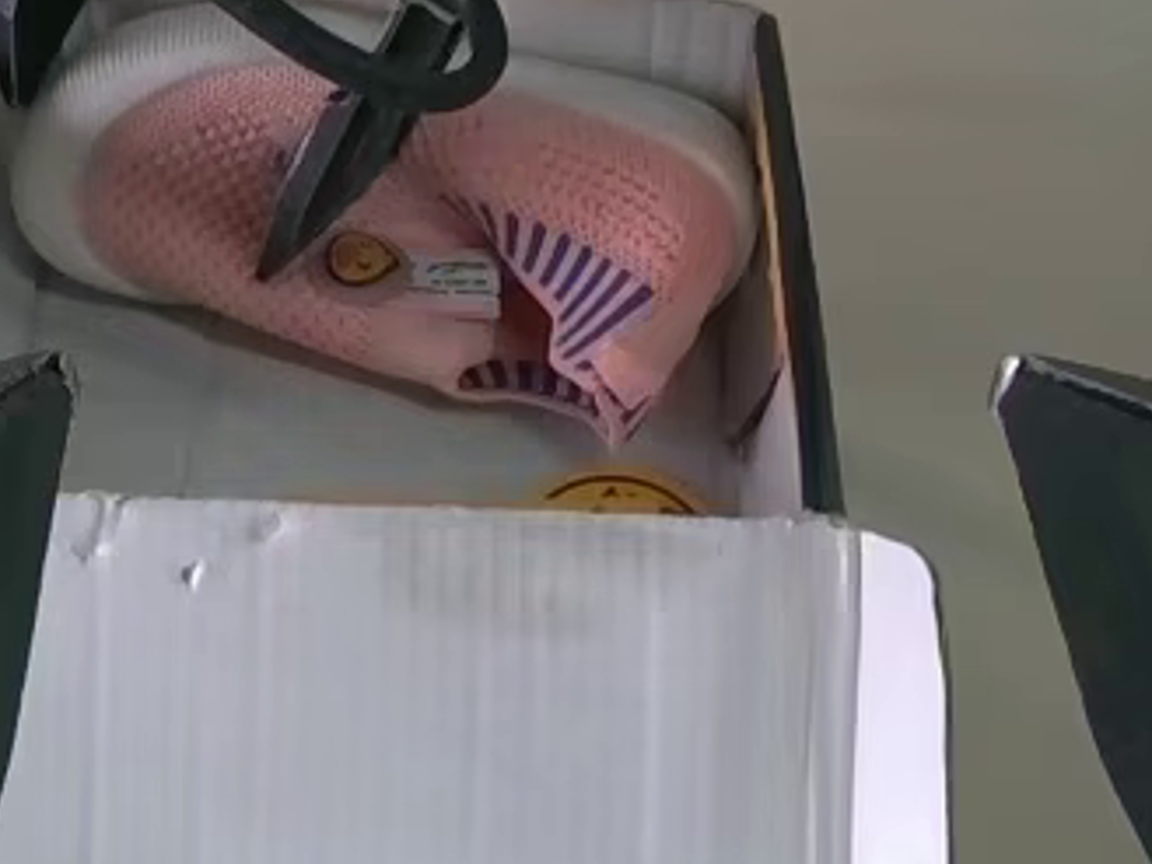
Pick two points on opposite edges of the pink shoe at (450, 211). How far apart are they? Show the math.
Actual span ~ 14.7 cm
Edges: (44, 100), (730, 288)
Apparent span = sqrt((730 - 44)**2 + (288 - 100)**2) = 711 px
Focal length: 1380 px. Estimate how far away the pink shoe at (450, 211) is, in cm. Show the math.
Depth = focal length * actual span / apparent span = 1380 * 14.7 / 711 = 28.5 cm
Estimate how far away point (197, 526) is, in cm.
21.7
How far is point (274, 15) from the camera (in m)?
0.199
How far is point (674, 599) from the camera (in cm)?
20.5
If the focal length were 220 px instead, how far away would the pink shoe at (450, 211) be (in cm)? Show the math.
Depth = focal length * actual span / apparent span = 220 * 14.7 / 711 = 4.5 cm
